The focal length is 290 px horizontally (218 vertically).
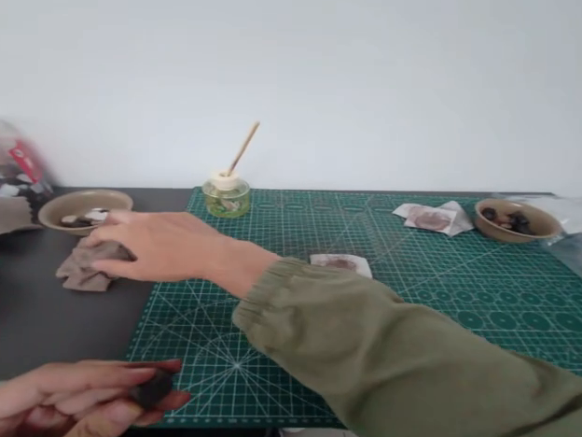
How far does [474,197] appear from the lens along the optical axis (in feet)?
1.91

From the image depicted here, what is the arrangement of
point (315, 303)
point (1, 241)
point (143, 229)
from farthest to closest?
point (1, 241) → point (143, 229) → point (315, 303)

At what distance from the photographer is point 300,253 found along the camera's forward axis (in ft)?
1.30

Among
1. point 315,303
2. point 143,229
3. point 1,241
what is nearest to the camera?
point 315,303

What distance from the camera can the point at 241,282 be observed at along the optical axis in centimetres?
21.5

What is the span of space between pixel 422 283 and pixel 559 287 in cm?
17.8

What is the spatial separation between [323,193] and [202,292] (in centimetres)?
32.1

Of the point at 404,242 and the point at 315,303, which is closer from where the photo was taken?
the point at 315,303

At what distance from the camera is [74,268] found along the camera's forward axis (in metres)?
0.31

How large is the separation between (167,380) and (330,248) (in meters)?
0.30

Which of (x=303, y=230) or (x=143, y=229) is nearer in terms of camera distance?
(x=143, y=229)

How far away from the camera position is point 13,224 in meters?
0.36

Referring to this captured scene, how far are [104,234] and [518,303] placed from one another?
0.47 metres

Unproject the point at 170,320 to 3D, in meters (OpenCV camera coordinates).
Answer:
(-0.128, 0.143, 0.284)

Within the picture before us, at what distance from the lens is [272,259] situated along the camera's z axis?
0.769 ft

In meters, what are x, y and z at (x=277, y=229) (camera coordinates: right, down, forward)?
(-0.022, 0.023, 0.441)

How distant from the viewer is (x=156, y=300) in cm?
30.5

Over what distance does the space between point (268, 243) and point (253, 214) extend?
8.6 centimetres

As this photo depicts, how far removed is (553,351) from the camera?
29.9cm

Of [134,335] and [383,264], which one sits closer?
[134,335]

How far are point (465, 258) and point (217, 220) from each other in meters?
0.37

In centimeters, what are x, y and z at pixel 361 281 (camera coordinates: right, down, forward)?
(5.0, 6.0, 20.3)

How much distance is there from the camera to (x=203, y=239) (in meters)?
0.25
